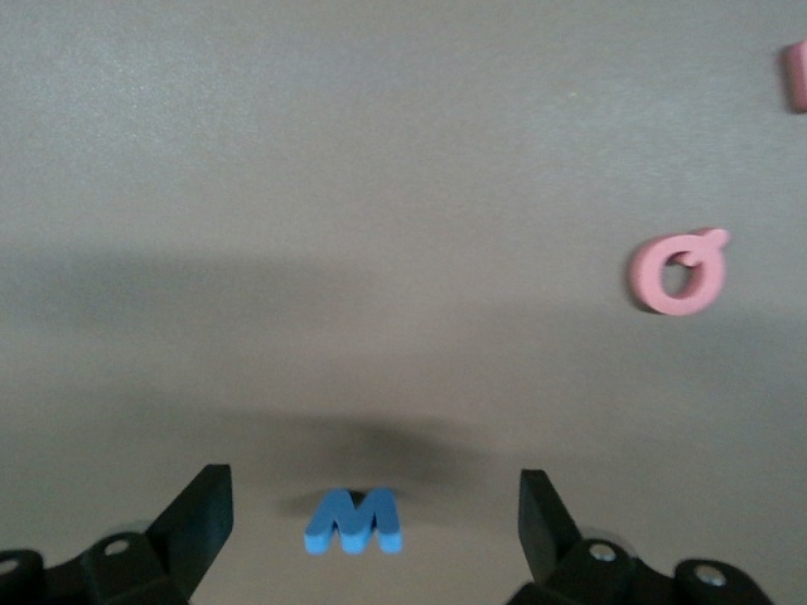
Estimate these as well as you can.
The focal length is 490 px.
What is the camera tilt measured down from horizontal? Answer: 79°
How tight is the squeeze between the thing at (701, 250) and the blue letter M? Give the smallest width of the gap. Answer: 13 cm
